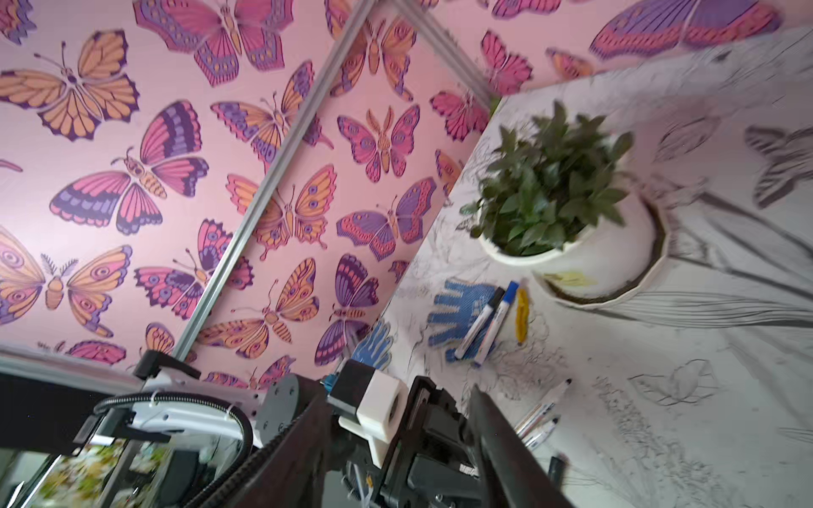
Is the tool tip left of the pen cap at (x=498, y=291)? Yes.
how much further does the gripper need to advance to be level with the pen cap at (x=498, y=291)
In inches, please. 12.4in.
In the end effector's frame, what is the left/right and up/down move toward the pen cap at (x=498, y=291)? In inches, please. Right 6.4in and down 7.0in.
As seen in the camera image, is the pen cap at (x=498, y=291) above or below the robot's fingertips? Above.
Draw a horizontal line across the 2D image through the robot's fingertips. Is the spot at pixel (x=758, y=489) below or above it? Below.
